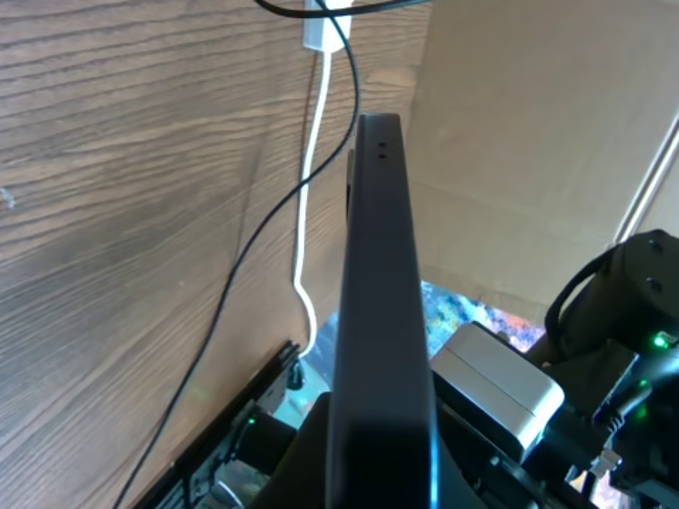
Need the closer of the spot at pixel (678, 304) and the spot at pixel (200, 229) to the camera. spot at pixel (678, 304)
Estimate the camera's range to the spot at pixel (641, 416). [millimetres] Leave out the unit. 234
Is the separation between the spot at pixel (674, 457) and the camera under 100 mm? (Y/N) N
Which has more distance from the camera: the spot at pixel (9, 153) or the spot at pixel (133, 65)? spot at pixel (133, 65)
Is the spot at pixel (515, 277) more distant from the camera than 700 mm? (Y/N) Y
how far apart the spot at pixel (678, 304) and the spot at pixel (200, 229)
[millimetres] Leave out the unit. 345
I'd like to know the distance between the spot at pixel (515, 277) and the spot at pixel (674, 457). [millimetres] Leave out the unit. 729
